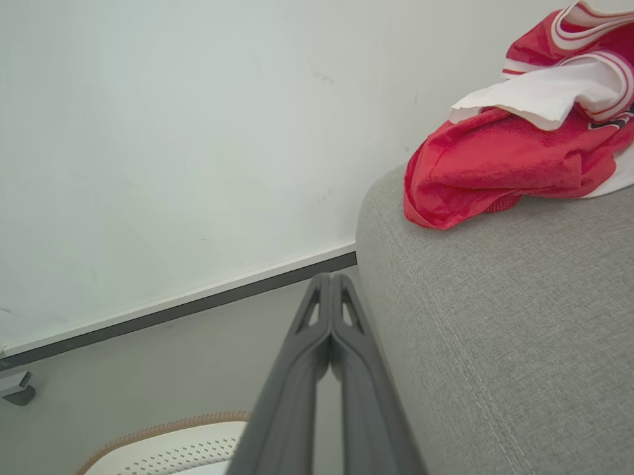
Give me the depth of the spot at pixel (278,284).

835 mm

From where the camera sits, does the spot at pixel (457,127) lie nearer than the spot at pixel (567,448)? Answer yes or no.

No

Give me the range from the camera to the spot at pixel (67,366).

848 mm

Depth of the spot at pixel (518,234) from the viewer?

244 mm

Quick one: depth of the spot at pixel (400,249)?

324 mm

